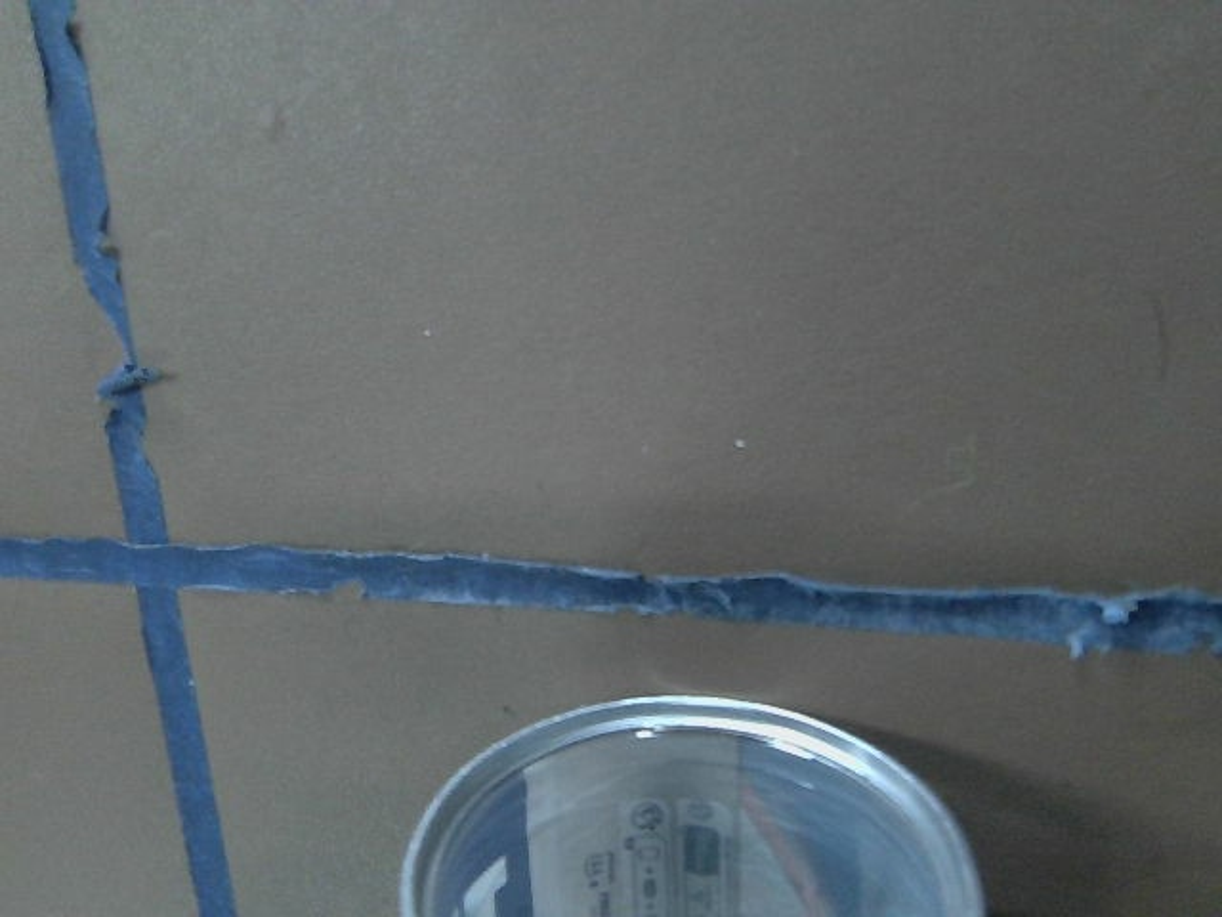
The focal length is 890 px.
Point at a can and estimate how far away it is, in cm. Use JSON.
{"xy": [642, 807], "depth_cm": 15.3}
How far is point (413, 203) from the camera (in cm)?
14.6
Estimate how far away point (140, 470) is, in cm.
17.3
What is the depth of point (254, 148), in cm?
15.1
